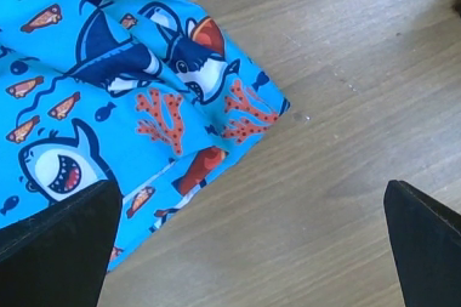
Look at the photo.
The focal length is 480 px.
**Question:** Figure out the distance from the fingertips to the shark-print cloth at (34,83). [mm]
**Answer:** 206 millimeters from the fingertips.

